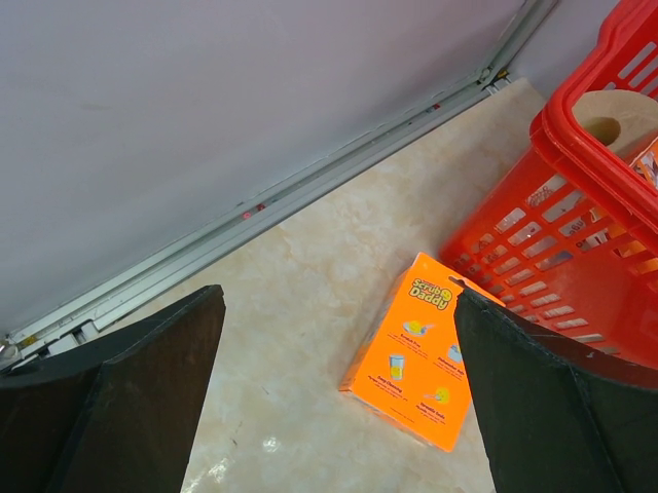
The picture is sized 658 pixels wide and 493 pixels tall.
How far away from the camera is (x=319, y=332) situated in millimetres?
389

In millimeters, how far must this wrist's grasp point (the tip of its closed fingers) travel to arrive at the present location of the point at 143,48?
187

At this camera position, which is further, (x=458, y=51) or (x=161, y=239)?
(x=458, y=51)

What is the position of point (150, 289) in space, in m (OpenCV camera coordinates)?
(-0.177, 0.041, 0.386)

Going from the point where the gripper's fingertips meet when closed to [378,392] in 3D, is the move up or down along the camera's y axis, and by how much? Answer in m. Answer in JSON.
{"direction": "down", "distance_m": 0.105}

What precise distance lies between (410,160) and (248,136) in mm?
208

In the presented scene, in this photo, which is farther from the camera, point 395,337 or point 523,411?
point 395,337

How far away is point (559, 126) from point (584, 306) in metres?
0.170

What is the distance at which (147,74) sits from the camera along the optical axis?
0.793ft

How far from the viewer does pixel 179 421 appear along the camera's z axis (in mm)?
112

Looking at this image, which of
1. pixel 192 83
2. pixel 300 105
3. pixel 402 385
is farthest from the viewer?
pixel 300 105

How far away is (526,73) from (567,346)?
617mm

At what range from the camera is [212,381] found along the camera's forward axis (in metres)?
0.353

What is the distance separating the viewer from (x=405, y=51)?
1.410ft

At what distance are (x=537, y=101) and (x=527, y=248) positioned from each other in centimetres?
36.3

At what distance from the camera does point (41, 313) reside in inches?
14.91

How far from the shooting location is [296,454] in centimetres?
34.7

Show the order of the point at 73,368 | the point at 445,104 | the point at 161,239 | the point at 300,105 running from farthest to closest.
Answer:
1. the point at 445,104
2. the point at 161,239
3. the point at 300,105
4. the point at 73,368

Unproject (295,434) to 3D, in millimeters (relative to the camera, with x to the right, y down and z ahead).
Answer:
(-34, 166, 353)

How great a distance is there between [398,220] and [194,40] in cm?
27.9

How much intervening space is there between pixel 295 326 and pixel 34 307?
24.3 cm

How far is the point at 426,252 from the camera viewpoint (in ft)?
1.463

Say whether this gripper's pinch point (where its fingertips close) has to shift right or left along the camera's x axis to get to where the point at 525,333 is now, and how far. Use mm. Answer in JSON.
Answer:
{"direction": "right", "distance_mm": 46}

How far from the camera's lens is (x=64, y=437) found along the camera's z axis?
0.221 ft

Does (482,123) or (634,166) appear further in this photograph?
(482,123)

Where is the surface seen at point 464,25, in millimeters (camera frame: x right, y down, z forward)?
(152, -259, 464)

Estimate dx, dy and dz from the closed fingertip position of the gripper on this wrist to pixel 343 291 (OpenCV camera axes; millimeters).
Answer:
(9, 26, 260)
